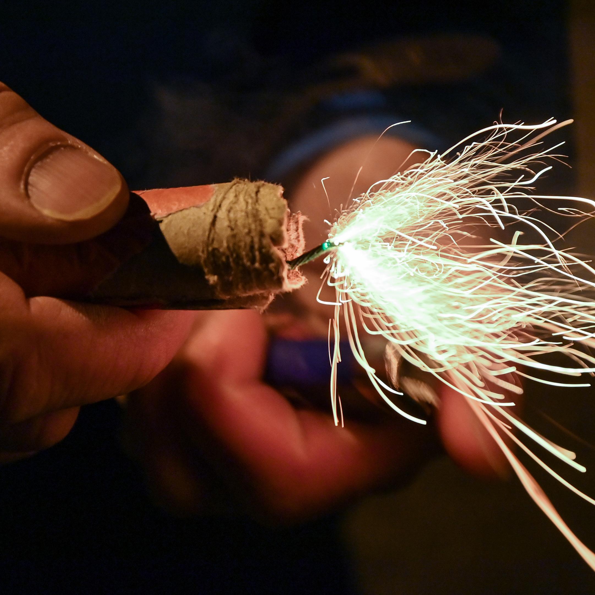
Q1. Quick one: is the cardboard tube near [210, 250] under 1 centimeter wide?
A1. No.

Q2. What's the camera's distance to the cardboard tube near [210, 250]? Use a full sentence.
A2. From the viewpoint of this photo, the cardboard tube near [210, 250] is 9.7 centimeters away.

